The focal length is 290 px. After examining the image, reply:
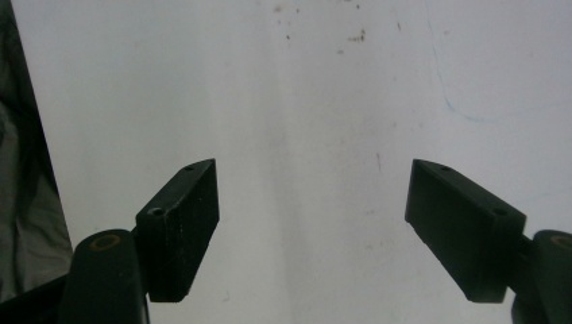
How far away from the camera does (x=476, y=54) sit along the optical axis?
23.3 centimetres

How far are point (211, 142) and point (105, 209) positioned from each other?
0.091m

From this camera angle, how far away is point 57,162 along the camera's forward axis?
21.0cm

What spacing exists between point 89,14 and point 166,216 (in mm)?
215

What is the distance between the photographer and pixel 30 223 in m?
0.314

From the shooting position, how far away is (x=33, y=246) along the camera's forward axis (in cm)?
31.0

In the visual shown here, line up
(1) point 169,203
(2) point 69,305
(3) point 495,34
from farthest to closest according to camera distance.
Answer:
(3) point 495,34 → (1) point 169,203 → (2) point 69,305

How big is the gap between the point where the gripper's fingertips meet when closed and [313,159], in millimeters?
113

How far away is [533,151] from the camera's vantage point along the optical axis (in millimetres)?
239

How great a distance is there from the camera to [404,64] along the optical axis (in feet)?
0.747

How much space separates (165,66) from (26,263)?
0.279 meters

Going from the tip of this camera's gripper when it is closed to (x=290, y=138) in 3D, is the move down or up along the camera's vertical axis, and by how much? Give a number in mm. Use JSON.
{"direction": "up", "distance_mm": 24}

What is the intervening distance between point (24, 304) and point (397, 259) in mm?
228

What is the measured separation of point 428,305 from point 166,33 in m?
0.292

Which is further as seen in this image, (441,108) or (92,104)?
(441,108)

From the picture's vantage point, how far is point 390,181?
0.229 m

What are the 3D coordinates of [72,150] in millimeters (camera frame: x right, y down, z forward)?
(-154, -8, 210)

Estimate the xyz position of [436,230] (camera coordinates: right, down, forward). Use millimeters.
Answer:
(45, 21, 88)

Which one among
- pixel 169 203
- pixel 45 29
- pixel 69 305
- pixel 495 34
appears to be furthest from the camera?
pixel 495 34

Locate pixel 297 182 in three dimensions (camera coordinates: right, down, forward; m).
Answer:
(0.009, 0.016, 0.224)

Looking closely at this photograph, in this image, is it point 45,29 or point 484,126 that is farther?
point 484,126

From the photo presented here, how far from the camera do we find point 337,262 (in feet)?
0.747

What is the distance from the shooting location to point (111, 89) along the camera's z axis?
211 millimetres

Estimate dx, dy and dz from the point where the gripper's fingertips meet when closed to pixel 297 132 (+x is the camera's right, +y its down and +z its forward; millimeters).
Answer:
(0, -28, 110)

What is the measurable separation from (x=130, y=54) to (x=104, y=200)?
0.108 meters

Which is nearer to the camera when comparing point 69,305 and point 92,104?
point 69,305

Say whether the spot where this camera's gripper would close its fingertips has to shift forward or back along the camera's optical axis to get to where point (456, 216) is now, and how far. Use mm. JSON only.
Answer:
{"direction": "back", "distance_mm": 34}
